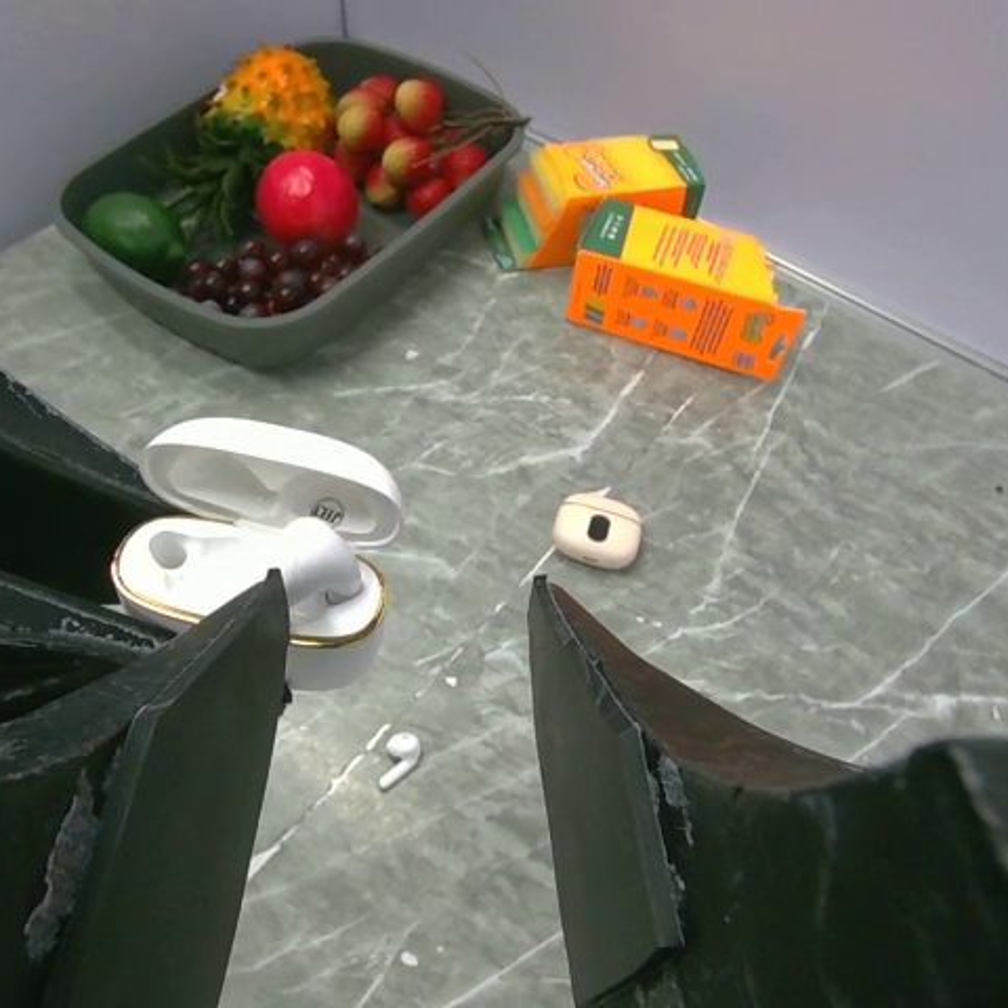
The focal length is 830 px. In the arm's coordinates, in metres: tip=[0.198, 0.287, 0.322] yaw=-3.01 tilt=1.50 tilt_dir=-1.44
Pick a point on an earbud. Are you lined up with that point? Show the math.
Earbud: pixel (309, 563)
Going straight down, the gripper lands at: (424, 911)
Offset right in the picture ≈ -0.017 m
Offset up in the picture ≈ 0.008 m
Picture right, in the arm's axes = (cos(yaw), sin(yaw)) = (cos(-3.01), sin(-3.01)) = (-0.991, -0.131)
Picture up, in the arm's axes = (-sin(yaw), cos(yaw)) = (0.131, -0.991)
Move = offset right · picture right + offset up · picture up = -0.017 · (-0.991, -0.131) + 0.008 · (0.131, -0.991) = (0.018, -0.006) m
New position = tip + move = (0.198, 0.287) + (0.018, -0.006) = (0.216, 0.281) m
Length of the move = √(0.018² + (-0.006)²) = 0.019 m
Lined up (within 0.02 m)? 0.019 < 0.02, so yes
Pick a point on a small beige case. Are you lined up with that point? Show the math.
Small beige case: pixel (597, 530)
Going straight down, the gripper lands at: (424, 911)
Offset right in the picture ≈ 0.103 m
Offset up in the picture ≈ 0.209 m
Picture right, in the arm's axes = (cos(yaw), sin(yaw)) = (cos(-3.01), sin(-3.01)) = (-0.991, -0.131)
Picture up, in the arm's axes = (-sin(yaw), cos(yaw)) = (0.131, -0.991)
Move = offset right · picture right + offset up · picture up = 0.103 · (-0.991, -0.131) + 0.209 · (0.131, -0.991) = (-0.075, -0.221) m
New position = tip + move = (0.198, 0.287) + (-0.075, -0.221) = (0.123, 0.066) m
Length of the move = √((-0.075)² + (-0.221)²) = 0.233 m
Lined up (within 0.02 m)? 0.233 ≥ 0.02, so no
